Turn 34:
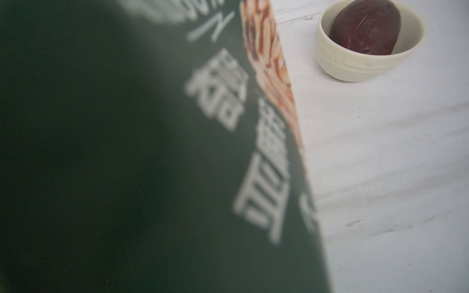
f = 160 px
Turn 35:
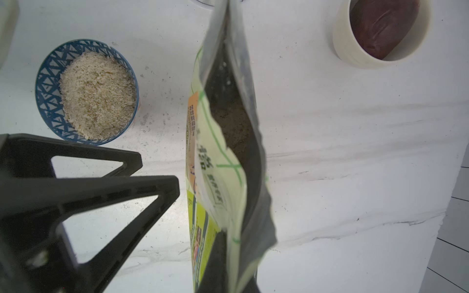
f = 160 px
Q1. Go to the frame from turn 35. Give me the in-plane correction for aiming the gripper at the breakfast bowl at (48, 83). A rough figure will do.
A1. 8 inches to the left; 3 inches up.

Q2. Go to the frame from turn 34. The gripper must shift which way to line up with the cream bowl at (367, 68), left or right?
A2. Right.

